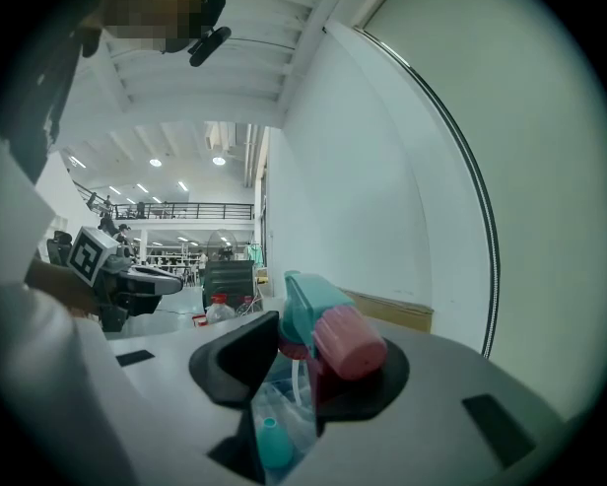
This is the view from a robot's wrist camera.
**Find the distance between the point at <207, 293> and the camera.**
1270 mm

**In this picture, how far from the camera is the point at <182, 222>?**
4745 mm

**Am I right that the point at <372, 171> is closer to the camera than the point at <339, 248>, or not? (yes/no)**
Yes

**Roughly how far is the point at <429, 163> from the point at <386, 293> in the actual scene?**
342 mm

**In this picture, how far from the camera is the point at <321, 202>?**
734 mm

